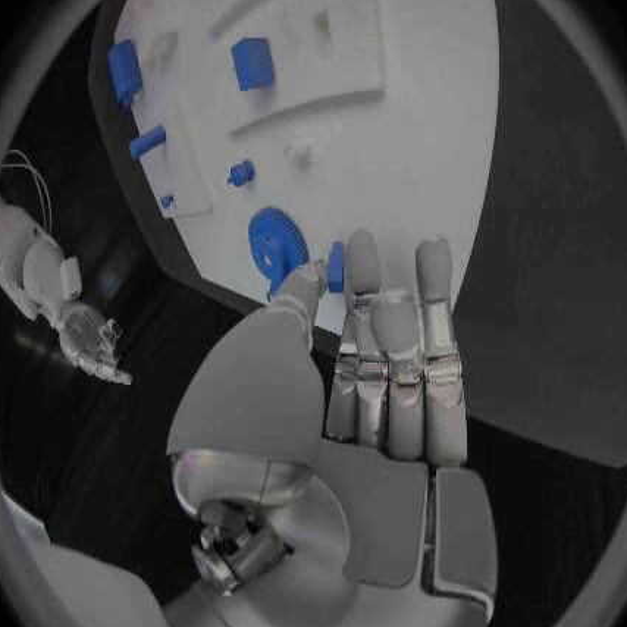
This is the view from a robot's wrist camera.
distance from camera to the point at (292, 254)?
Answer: 5.9 inches
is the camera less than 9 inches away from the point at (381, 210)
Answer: yes
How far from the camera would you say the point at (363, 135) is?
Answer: 3.4 inches
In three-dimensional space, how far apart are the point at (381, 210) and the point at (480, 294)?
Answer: 3.1 inches
